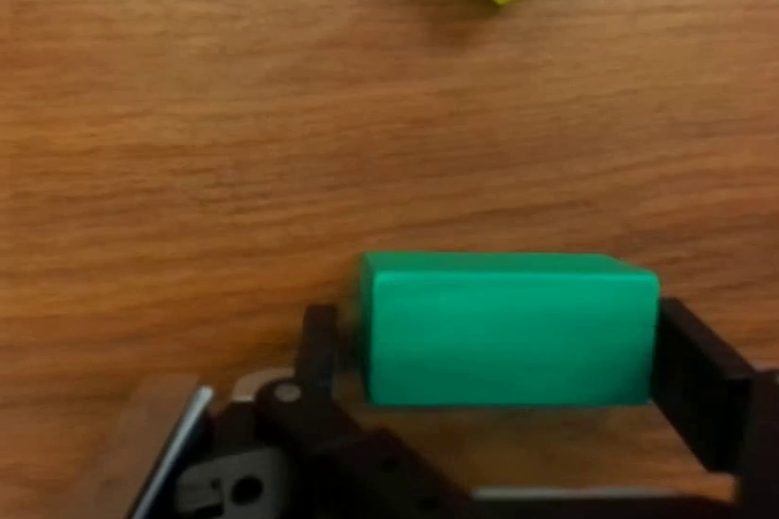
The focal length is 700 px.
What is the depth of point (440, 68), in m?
0.16
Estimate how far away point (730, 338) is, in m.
0.18
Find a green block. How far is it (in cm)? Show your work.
Position in the image: (512, 336)
Edges: (361, 329), (655, 329)
Size in pixels = 655 − 361 = 294 px
True size ≈ 6.0 cm
Depth = focal length × true size ÷ size in pixels = 700 × 6.0 ÷ 294 = 14.3 cm
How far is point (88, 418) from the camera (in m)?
0.17
